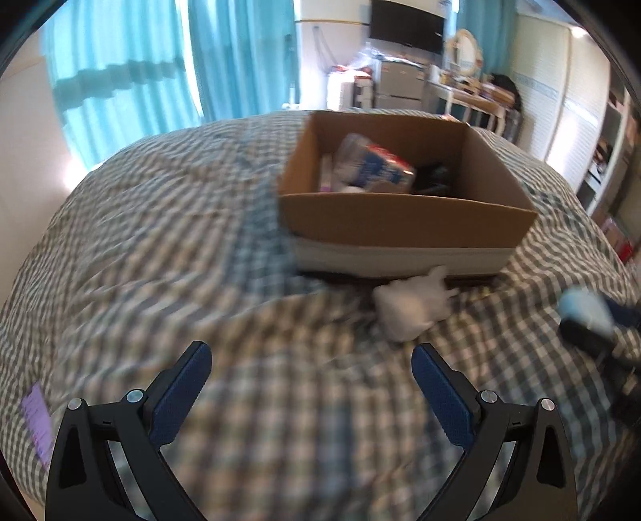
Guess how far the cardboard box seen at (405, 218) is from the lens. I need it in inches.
6.4

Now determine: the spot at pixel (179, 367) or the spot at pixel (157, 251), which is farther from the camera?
spot at pixel (157, 251)

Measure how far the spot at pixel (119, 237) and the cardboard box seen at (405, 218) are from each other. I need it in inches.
10.4

